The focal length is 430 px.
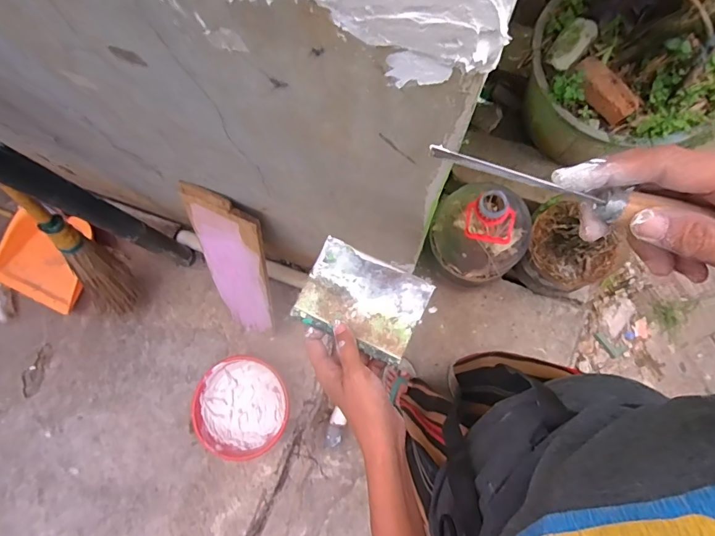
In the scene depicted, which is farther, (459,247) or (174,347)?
(174,347)

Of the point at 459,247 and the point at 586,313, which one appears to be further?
the point at 586,313

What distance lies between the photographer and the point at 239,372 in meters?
1.142

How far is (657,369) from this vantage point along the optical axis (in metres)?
1.299

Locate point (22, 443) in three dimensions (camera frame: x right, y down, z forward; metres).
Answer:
(-0.838, 0.438, 1.083)

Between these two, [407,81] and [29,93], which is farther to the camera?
[29,93]

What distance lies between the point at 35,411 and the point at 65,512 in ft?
0.866

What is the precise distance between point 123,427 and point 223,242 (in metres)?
0.623

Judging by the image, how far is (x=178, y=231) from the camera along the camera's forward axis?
1179 mm

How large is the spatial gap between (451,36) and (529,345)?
114.0 cm

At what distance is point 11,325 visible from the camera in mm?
1151

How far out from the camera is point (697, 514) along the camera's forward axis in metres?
0.193

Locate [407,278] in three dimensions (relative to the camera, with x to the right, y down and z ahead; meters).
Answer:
(0.049, 0.011, 0.424)

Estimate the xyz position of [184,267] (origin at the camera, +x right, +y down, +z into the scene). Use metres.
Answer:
(-0.480, -0.003, 1.204)

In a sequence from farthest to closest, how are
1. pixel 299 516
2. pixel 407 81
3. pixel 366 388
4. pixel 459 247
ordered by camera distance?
1. pixel 299 516
2. pixel 459 247
3. pixel 366 388
4. pixel 407 81

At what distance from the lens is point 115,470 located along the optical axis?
1.080 meters

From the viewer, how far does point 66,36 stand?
0.380m

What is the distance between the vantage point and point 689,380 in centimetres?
128.3

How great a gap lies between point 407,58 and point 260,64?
4.72 inches

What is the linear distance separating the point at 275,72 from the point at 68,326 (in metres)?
1.120

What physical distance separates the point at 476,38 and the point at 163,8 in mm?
213

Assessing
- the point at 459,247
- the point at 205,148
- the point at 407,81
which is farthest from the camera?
the point at 459,247

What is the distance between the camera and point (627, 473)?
22.6 cm
